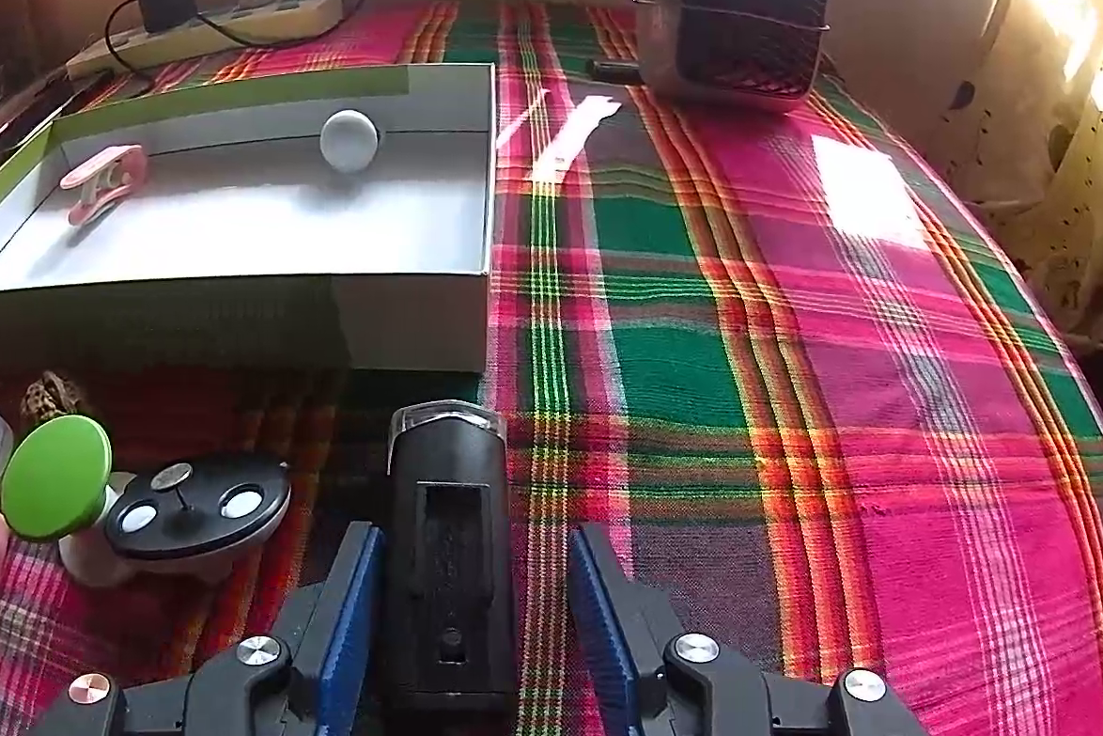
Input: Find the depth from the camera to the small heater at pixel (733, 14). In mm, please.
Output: Around 232 mm.
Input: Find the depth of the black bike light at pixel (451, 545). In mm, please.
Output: Around 107 mm.
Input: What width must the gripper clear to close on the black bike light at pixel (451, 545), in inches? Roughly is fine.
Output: Best guess: 1 in.
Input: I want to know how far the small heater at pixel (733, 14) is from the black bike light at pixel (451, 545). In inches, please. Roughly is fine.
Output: Looks like 12 in.
